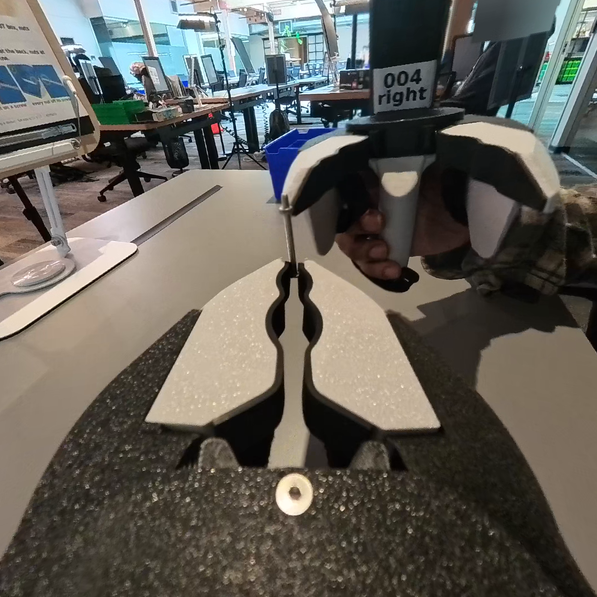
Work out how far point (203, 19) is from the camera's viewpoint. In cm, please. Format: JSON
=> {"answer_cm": 242.2}
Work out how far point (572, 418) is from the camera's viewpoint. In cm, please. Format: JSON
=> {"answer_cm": 22.7}
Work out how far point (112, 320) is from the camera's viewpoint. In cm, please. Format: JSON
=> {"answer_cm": 34.4}
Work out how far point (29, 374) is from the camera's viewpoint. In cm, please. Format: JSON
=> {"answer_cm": 28.8}
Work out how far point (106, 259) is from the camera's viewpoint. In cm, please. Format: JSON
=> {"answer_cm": 45.0}
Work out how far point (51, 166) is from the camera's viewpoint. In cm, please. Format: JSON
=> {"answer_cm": 355.1}
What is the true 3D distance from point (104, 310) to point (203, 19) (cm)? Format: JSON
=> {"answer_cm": 318.3}
